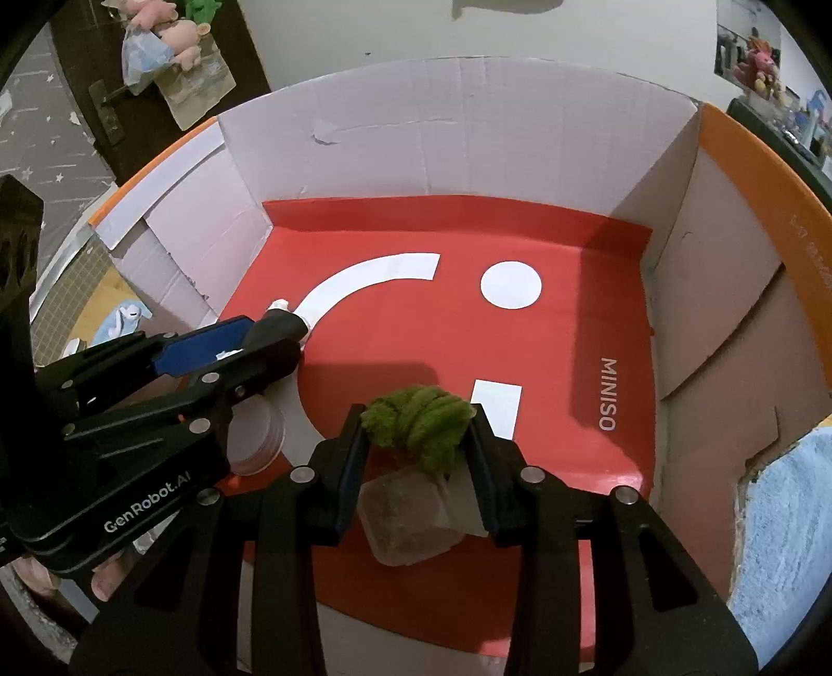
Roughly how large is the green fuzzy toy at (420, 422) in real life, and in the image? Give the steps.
Actual size: about 3.4 cm
Edge pixels: (374, 399), (460, 442)
Size in pixels = sqrt((460 - 374)^2 + (442 - 399)^2) = 96 px
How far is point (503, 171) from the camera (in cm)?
14.7
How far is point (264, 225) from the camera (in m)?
0.22
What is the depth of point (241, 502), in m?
0.07
